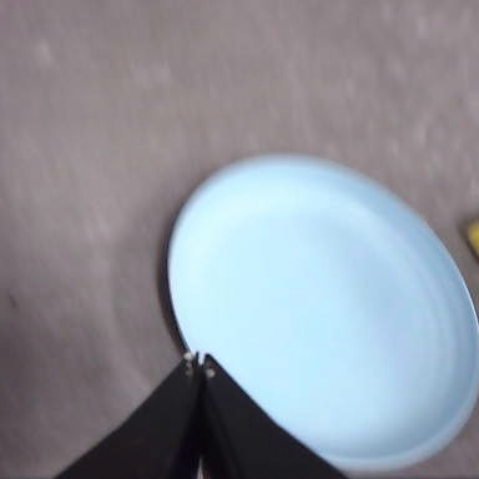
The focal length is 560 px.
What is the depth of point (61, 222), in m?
0.34
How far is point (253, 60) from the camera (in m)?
0.48
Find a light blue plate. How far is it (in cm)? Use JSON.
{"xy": [312, 283], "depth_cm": 36.9}
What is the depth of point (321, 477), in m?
0.08
